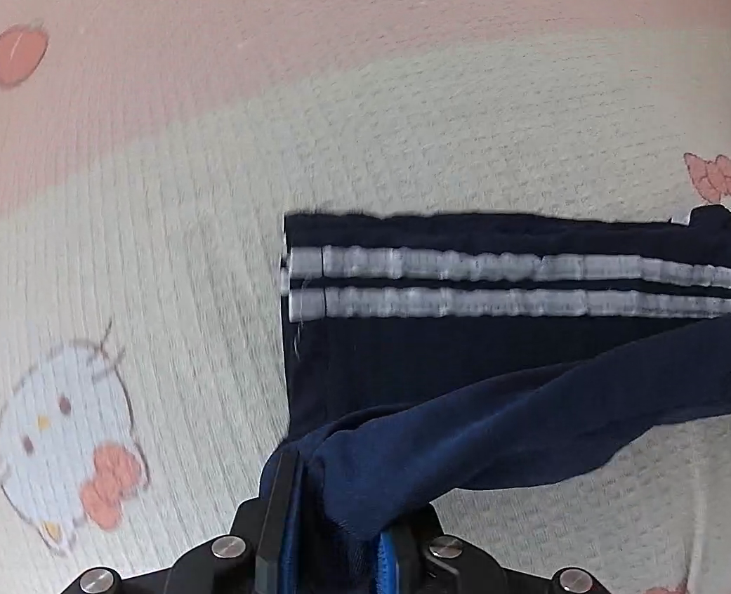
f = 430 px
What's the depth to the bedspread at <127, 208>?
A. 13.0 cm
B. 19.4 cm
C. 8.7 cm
B
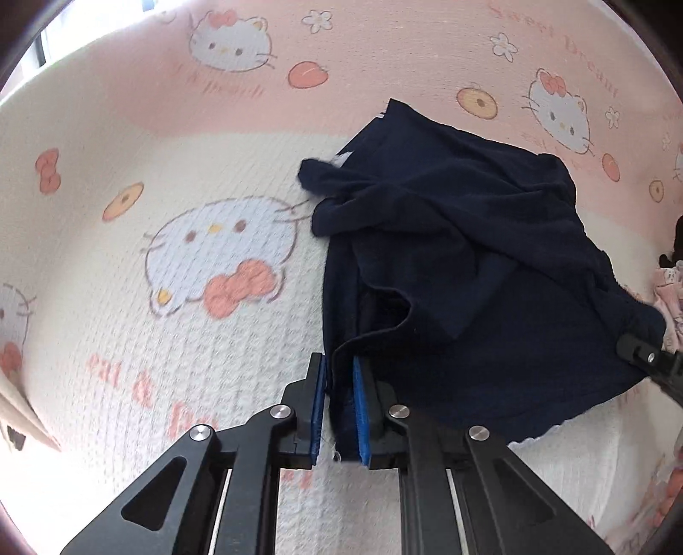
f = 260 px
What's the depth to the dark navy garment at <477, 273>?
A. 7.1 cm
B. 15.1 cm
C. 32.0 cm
B
